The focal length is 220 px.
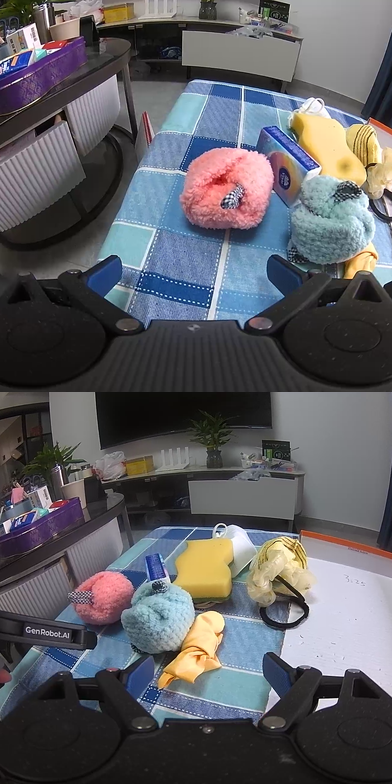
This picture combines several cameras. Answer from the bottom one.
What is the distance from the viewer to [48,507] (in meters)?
0.543

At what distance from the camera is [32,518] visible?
0.404m

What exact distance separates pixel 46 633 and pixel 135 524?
5.775 ft

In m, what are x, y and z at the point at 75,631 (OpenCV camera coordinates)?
(-0.093, 0.032, 0.154)

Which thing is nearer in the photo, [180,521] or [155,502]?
[155,502]

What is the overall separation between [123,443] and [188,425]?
0.589 metres

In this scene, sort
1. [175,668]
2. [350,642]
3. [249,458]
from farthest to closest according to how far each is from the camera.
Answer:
[249,458] > [350,642] > [175,668]

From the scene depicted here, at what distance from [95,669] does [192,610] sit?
0.128 meters

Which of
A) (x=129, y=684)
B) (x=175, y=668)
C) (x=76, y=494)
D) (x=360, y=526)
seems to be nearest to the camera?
(x=129, y=684)

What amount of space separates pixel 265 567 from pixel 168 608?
0.115 metres

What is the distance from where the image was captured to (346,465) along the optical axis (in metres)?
1.156

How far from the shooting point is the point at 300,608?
0.870 feet

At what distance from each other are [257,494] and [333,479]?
715 millimetres

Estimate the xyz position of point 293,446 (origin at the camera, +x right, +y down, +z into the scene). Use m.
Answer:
(0.659, -1.006, 1.238)

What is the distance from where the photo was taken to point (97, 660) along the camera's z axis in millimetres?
232

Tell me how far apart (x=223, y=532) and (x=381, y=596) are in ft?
0.944

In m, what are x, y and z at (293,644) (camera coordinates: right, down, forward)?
(0.104, 0.060, 0.220)

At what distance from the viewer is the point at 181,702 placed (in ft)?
0.606

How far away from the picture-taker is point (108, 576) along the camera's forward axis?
26.2cm

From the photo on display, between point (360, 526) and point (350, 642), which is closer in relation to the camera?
point (350, 642)

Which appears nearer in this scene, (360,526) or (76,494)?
(76,494)

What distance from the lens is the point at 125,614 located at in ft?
0.687

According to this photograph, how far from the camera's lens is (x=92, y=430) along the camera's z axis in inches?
60.61
